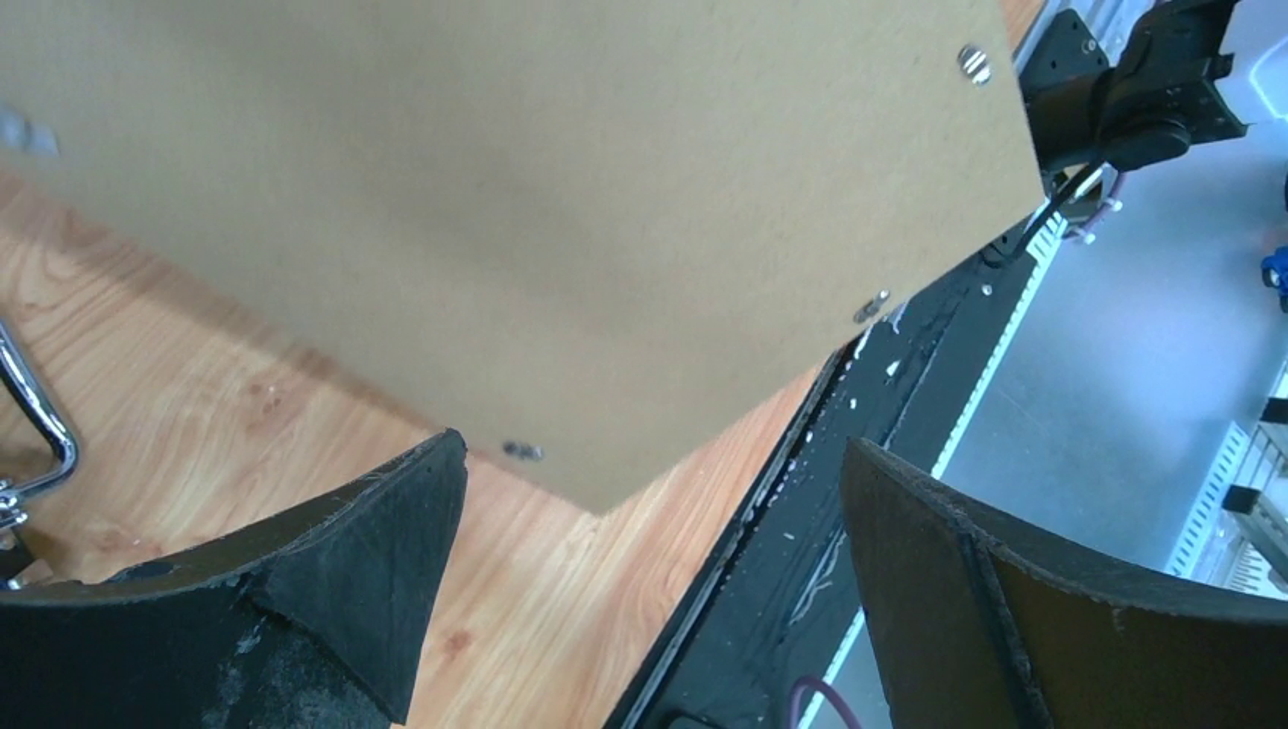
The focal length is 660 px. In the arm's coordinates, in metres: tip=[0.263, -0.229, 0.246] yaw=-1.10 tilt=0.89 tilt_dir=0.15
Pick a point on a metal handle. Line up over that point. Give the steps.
Metal handle: at (38, 412)
Spot straight below the gripper: (509, 382)
Offset right in the picture ≈ -0.197 m
Offset up in the picture ≈ -0.013 m
Picture right, in the arm's axes = (cos(yaw), sin(yaw)) = (cos(-1.10), sin(-1.10)) = (0.454, -0.891)
Picture up, in the arm's axes = (-sin(yaw), cos(yaw)) = (0.891, 0.454)
Move = offset right × picture right + offset up × picture up = -0.197 × (0.454, -0.891) + (-0.013) × (0.891, 0.454) = (-0.101, 0.170) m
New position = tip + move = (0.263, -0.229) + (-0.101, 0.170) = (0.162, -0.059) m
Distance to move = √((-0.101)² + 0.170²) = 0.198 m
Lined up already (within 0.02 m)? 0.198 ≥ 0.02, so no
